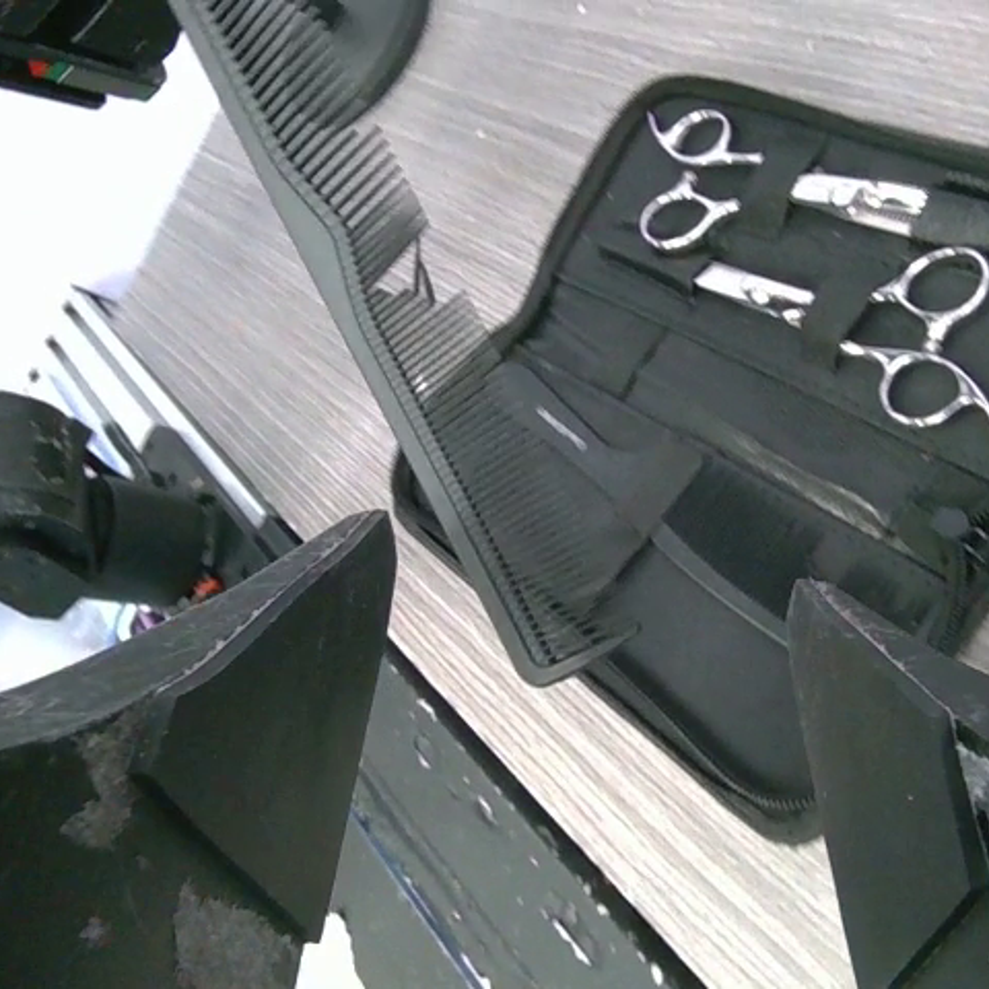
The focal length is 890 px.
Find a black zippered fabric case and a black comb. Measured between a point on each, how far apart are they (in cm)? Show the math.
Black zippered fabric case: at (707, 402), depth ≈ 31.7 cm
Black comb: at (355, 215), depth ≈ 16.5 cm
Difference across the image ≈ 8.7 cm
Depth difference = 31.7 - 16.5 = 15.2 cm
Total distance = sqrt(difference across the image^2 + depth difference^2) = sqrt(8.7^2 + 15.2^2) = 17.5 cm
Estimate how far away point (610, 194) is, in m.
0.367
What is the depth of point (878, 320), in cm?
28.4
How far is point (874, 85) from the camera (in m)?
0.313
